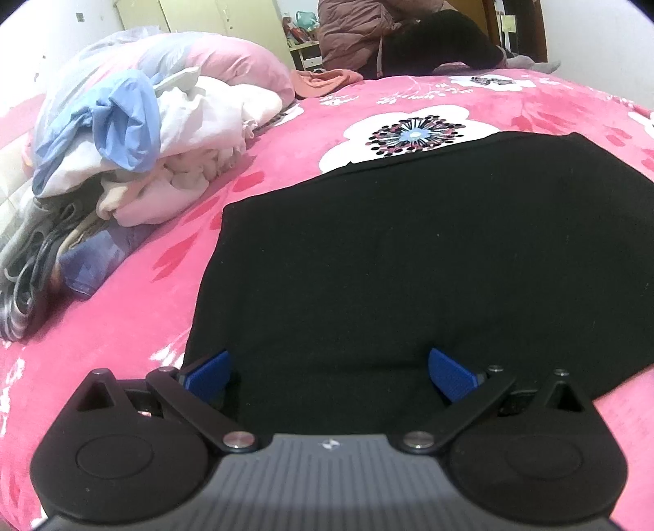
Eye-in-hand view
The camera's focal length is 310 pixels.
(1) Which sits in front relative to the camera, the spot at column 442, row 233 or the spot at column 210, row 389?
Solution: The spot at column 210, row 389.
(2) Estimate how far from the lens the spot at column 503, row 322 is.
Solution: Around 139 millimeters.
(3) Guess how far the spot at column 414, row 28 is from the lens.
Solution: Around 598 millimeters.
